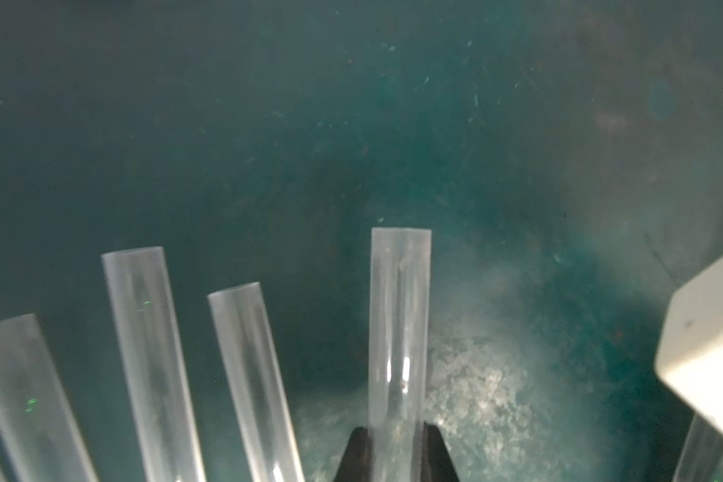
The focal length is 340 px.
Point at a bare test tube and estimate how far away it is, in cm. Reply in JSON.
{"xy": [240, 316], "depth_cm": 11.4}
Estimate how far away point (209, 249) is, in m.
0.11
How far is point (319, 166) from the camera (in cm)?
11.4
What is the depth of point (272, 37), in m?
0.11
